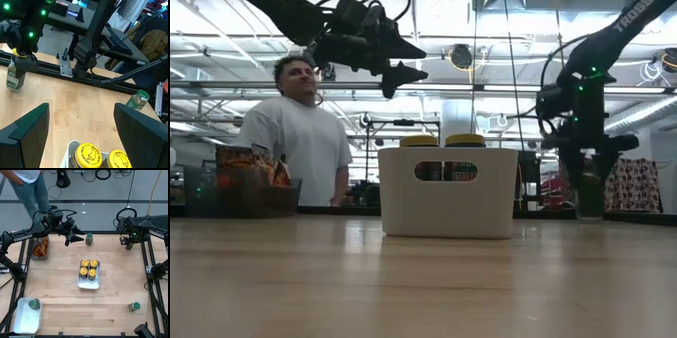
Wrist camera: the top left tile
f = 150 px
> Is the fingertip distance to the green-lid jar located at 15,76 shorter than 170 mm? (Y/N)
N
